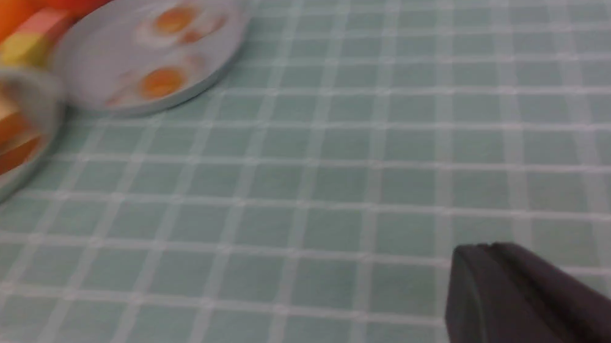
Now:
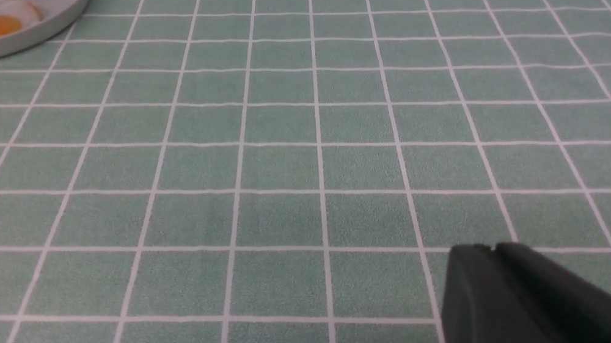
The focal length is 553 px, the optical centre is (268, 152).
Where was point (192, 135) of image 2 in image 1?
[333, 197]
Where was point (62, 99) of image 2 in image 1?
[221, 153]
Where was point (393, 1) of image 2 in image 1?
[534, 46]
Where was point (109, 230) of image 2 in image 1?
[265, 288]
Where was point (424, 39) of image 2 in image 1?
[566, 93]
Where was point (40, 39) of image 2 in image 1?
[200, 91]
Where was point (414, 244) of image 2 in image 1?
hidden
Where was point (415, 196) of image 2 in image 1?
hidden
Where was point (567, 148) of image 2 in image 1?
out of view
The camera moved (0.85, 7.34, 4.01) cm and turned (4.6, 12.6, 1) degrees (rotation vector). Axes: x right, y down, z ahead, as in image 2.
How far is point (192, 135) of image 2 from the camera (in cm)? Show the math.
Match in image 1: (333, 197)
Lens distortion: small
With the camera's turn undone = (333, 197) rotated by (-4.6, -12.6, -1) degrees = (212, 242)
Parallax in y = 242 - 135 = 107 px
Pixels from centre = 242 - 152 = 90 px
Depth = (focal length · move down - pixels from centre · move ahead) / parallax = (553 · 7.34 - 90 · 4.01) / 107 = (4059.02 - 360.9) / 107 = 3698.12 / 107 = 34.6 cm
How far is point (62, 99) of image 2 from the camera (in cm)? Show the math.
Match in image 1: (221, 153)
Lens distortion: small
With the camera's turn undone = (221, 153) rotated by (-4.6, -12.6, -1) degrees = (94, 201)
Parallax in y = 201 - 99 = 102 px
Pixels from centre = 201 - 152 = 49 px
Depth = (focal length · move down - pixels from centre · move ahead) / parallax = (553 · 7.34 - 49 · 4.01) / 102 = (4059.02 - 196.49) / 102 = 3862.53 / 102 = 37.9 cm
